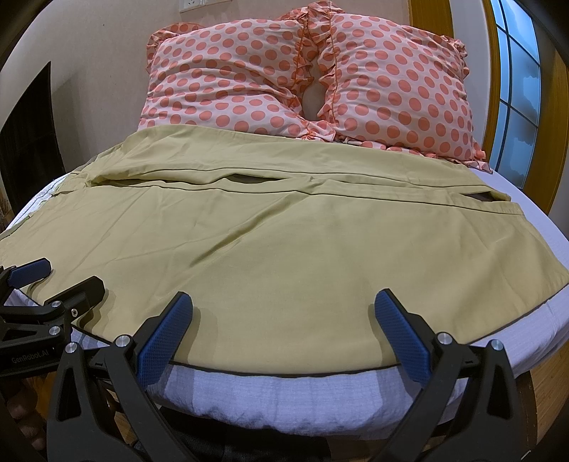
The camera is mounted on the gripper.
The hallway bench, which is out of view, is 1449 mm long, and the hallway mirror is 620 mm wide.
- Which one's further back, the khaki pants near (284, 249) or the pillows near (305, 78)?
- The pillows is more distant.
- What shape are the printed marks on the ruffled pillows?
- Round dots
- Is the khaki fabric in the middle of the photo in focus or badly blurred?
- In focus
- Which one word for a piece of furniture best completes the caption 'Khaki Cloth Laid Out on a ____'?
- Bed
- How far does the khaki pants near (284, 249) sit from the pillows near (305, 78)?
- Close to 38.4 cm.
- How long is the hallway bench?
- The hallway bench is 1449 mm long.
